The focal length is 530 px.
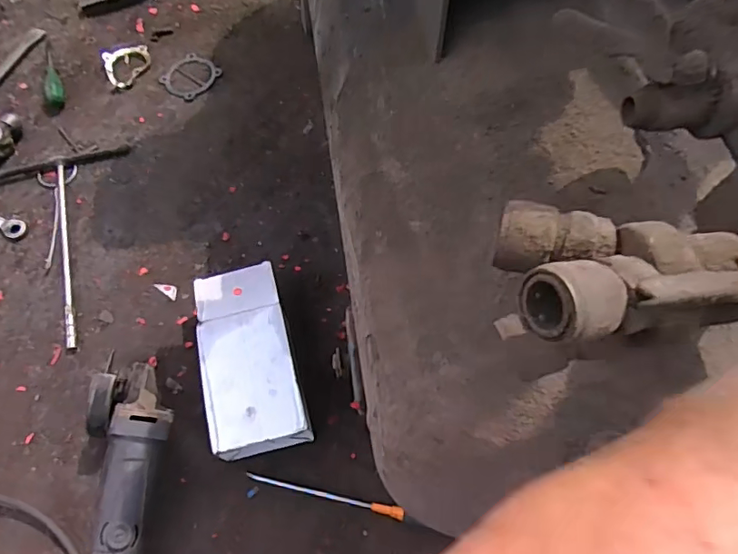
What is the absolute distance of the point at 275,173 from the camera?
770mm

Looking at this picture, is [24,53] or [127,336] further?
[24,53]

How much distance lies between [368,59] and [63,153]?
61.6 cm

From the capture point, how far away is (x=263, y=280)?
2.059 ft

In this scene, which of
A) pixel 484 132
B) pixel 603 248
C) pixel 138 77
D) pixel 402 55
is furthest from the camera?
pixel 138 77

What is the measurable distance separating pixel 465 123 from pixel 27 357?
24.43 inches

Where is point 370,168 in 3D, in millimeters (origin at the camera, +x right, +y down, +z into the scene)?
(0, -73, 358)

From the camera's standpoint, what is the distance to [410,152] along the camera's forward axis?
0.331m

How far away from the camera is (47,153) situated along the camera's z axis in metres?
0.785

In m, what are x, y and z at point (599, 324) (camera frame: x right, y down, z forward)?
(0.059, 0.012, 0.143)

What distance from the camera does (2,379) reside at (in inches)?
24.54

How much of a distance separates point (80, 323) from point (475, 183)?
57.1 cm

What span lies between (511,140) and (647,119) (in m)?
0.097

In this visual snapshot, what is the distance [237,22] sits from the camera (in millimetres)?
927

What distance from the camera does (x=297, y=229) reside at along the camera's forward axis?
728mm

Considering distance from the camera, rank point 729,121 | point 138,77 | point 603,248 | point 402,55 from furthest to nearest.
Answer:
1. point 138,77
2. point 402,55
3. point 729,121
4. point 603,248

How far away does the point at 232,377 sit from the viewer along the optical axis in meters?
0.577

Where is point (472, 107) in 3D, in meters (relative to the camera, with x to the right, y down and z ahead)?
(0.058, -0.097, 0.312)

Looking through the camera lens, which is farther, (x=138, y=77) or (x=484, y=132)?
(x=138, y=77)

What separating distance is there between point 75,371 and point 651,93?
665mm

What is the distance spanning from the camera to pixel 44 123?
2.677 ft

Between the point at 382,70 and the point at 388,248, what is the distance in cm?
13.0

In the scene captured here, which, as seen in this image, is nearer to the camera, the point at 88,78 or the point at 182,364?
the point at 182,364
